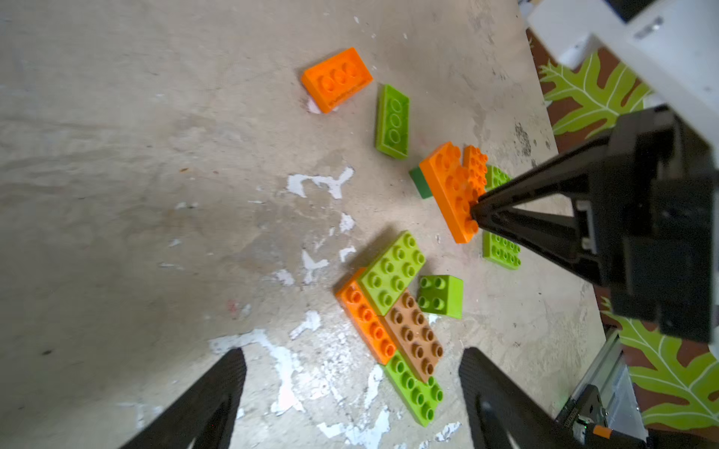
The lateral correction needed for the joined bricks at (392, 272) is to the right.
In the pointing direction, the distance still to close between the jaws and the joined bricks at (392, 272) is 94 mm.
